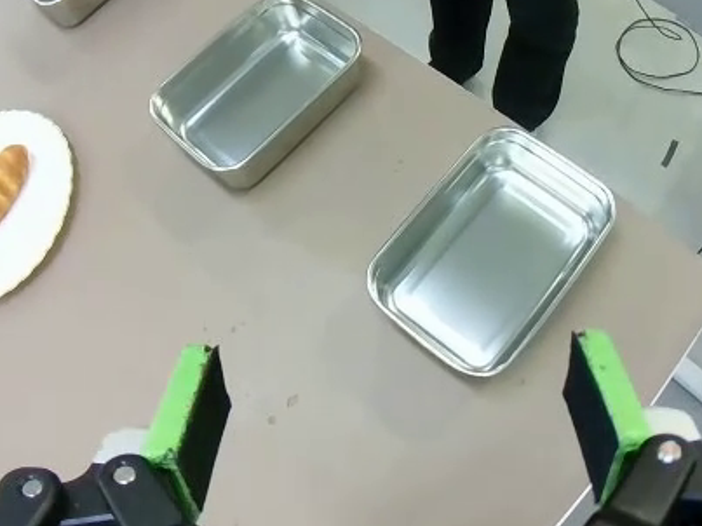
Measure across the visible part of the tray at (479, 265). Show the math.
True size ≈ 18.3 cm
Edges: (418, 339), (567, 161)
Size in pixels = √((567 - 418)² + (339 - 161)²) = 232 px
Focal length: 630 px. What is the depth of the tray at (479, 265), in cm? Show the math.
Distance = focal length × true size / size in pixels = 630 × 18.3 / 232 = 49.7 cm
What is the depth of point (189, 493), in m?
0.11
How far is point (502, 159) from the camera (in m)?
0.53
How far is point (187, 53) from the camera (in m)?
0.65
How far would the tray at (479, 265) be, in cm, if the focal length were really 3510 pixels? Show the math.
Distance = focal length × true size / size in pixels = 3510 × 18.3 / 232 = 276.9 cm
